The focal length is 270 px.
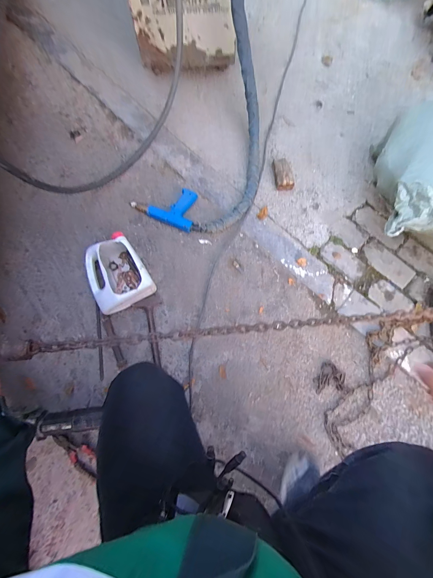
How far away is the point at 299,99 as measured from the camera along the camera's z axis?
1.174m

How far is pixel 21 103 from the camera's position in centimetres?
113.0

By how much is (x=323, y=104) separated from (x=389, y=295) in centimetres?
86.7

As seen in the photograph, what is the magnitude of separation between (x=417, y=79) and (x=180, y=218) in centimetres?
129.9

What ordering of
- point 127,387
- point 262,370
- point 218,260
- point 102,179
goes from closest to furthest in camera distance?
point 127,387
point 262,370
point 218,260
point 102,179

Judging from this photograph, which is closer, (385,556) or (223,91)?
(385,556)

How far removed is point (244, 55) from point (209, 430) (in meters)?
1.212

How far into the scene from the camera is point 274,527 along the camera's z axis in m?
0.410

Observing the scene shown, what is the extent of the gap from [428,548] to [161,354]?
0.674m

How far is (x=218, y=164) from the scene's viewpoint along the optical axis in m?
1.058

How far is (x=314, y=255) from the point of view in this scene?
958mm

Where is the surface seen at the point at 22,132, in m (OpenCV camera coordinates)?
(-0.784, -0.632, 1.082)

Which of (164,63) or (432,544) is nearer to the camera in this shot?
(432,544)

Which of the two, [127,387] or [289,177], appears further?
[289,177]

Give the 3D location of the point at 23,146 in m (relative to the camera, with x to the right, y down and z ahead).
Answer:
(-0.763, -0.561, 1.057)

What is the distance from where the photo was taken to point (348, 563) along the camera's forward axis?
364mm

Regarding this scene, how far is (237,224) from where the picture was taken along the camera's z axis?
980mm

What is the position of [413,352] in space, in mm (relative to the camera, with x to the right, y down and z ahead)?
(638, 204, 866)

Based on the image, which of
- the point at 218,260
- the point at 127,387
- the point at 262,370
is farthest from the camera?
the point at 218,260

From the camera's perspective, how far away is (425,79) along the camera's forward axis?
123.0 centimetres

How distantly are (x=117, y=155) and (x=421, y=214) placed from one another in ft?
3.526

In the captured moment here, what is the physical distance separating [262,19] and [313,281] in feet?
4.597

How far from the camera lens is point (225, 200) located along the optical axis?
3.327ft
